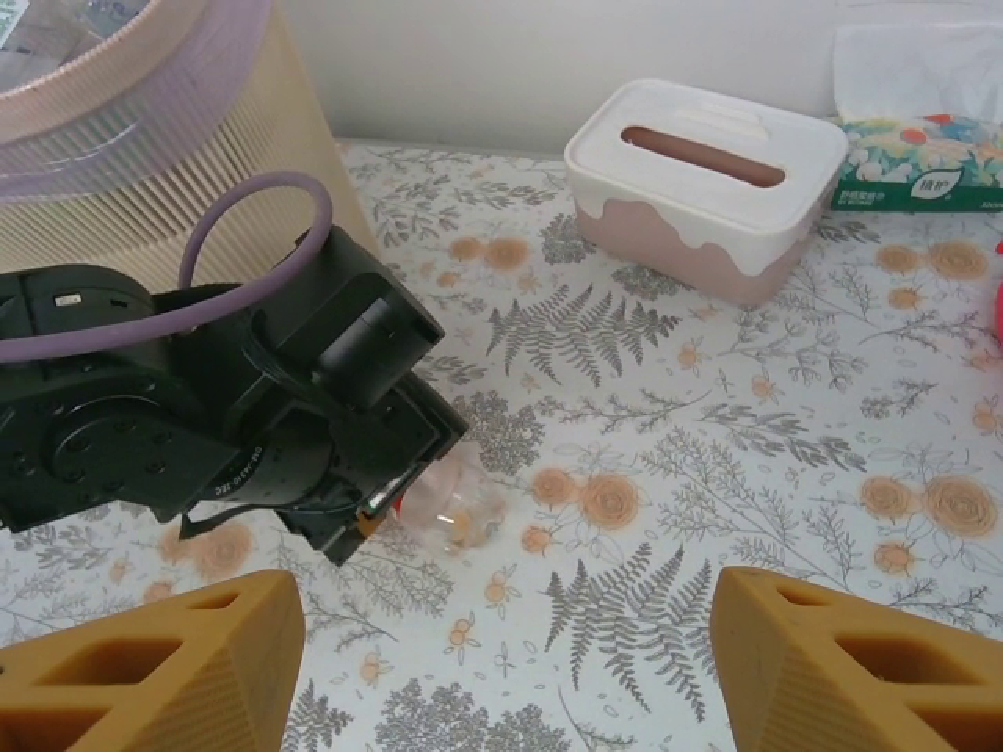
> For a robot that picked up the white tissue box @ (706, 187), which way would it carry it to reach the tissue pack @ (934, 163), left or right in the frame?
Right
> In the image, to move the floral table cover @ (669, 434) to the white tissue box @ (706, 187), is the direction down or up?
Up
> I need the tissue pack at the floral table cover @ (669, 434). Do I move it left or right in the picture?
Left
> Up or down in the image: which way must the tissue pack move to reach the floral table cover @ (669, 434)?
Down
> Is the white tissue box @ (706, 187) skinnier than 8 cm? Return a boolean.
False
